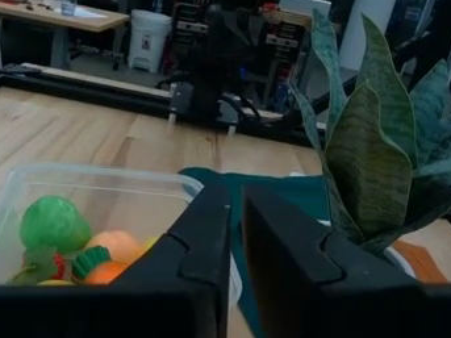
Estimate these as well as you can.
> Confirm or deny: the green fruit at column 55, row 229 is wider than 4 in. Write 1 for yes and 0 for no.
0
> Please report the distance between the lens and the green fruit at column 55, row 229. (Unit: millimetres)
337
